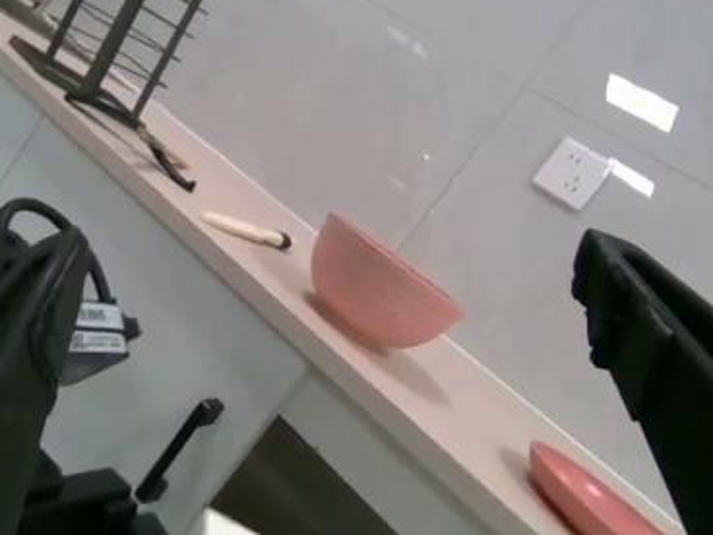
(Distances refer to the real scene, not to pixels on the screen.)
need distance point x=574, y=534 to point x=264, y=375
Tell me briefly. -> Just about 23.4 cm.
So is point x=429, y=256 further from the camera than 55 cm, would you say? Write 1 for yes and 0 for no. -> 1
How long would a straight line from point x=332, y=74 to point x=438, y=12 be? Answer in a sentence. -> My estimate is 21.2 cm.
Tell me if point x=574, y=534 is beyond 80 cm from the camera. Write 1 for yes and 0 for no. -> 0
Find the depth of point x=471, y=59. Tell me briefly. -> About 106.1 cm from the camera.
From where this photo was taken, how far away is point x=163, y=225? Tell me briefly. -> Estimated at 51.8 cm.
